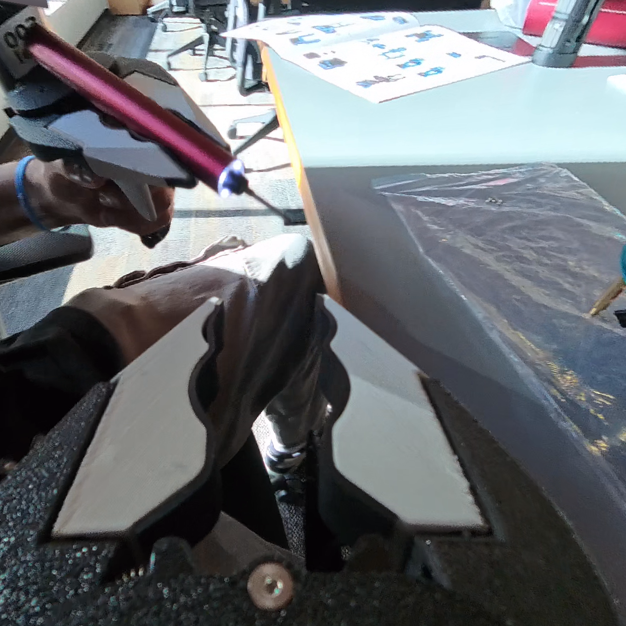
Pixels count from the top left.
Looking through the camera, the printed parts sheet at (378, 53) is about 61.2 centimetres away.
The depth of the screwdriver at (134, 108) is 20.4 centimetres.
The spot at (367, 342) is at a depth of 10.9 centimetres.
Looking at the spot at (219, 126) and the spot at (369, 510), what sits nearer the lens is the spot at (369, 510).
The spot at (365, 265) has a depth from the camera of 27.7 centimetres.
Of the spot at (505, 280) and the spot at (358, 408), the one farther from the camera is the spot at (505, 280).
